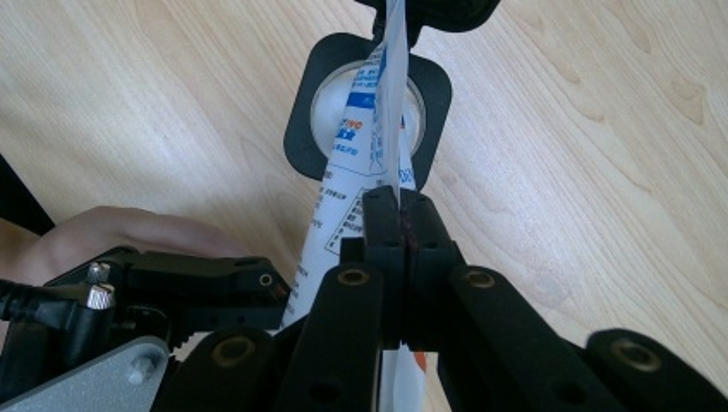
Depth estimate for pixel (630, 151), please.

About 10.8 inches from the camera.

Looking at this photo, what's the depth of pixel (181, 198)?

Looks like 10.2 inches.

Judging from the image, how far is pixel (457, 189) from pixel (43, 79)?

About 11.7 inches apart.

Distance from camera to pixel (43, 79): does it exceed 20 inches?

Nope.

